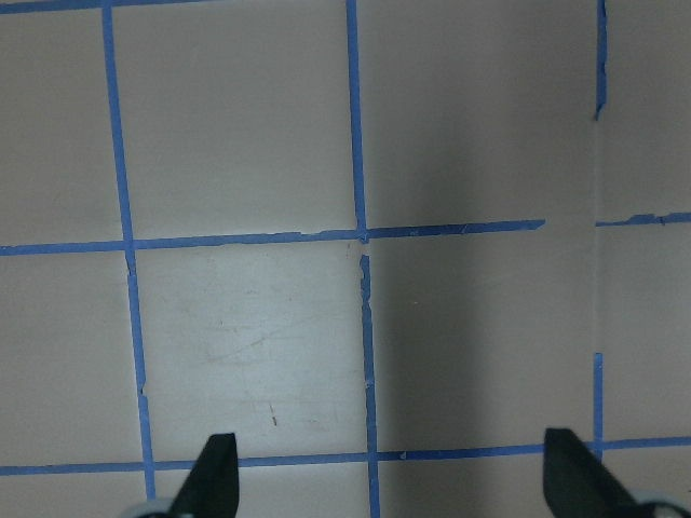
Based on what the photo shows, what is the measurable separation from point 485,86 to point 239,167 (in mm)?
257

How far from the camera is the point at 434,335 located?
1.708 feet

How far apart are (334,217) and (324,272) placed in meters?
0.057

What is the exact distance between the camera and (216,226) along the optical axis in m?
0.509

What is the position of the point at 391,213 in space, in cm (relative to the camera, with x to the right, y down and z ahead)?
(4.3, -4.8, 50.7)

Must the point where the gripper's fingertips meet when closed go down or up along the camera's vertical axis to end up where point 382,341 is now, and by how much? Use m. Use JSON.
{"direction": "down", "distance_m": 0.027}

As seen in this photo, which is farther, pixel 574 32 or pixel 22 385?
pixel 22 385

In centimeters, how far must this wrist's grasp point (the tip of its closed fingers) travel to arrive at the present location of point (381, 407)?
38.3

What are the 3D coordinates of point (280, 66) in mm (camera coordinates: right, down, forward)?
(-67, -191, 491)

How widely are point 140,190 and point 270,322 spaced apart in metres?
0.187

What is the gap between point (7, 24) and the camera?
19.18 inches

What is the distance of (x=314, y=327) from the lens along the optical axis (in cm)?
52.0

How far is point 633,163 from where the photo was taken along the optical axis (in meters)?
0.501

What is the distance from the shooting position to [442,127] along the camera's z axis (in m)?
0.498

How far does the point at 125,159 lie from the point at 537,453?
0.526 m

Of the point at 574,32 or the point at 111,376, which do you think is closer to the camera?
the point at 574,32

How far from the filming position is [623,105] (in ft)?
1.622

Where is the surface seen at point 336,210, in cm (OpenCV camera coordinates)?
(-1.2, -5.1, 50.7)

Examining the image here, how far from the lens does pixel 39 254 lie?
20.18 inches

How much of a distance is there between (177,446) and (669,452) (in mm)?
527

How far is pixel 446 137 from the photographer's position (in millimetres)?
498

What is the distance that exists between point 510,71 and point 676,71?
0.164 meters

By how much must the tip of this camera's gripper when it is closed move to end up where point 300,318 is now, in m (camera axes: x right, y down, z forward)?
(-0.062, 0.003, 0.359)

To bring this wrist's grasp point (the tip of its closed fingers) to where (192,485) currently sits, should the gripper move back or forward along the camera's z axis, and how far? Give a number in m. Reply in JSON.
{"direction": "back", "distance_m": 0.043}
